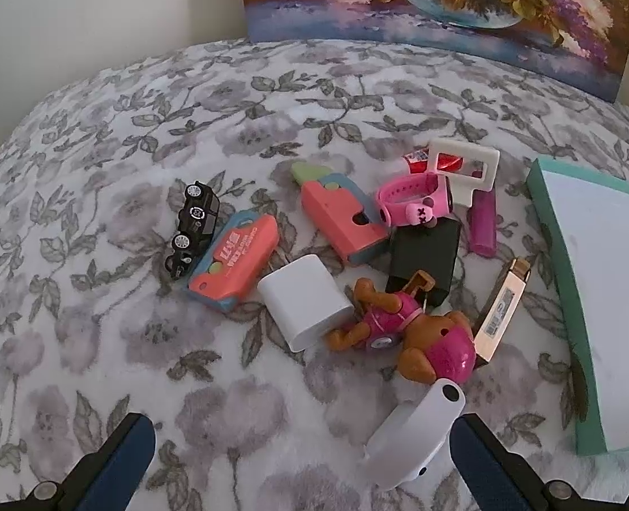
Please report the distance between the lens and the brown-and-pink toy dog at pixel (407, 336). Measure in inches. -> The depth is 7 inches.
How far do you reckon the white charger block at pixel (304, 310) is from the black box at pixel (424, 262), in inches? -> I get 3 inches.
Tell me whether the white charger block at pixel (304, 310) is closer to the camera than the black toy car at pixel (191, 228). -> yes
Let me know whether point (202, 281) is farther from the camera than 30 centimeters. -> no
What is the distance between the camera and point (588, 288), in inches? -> It's roughly 8 inches from the lens.
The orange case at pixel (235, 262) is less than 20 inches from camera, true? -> yes
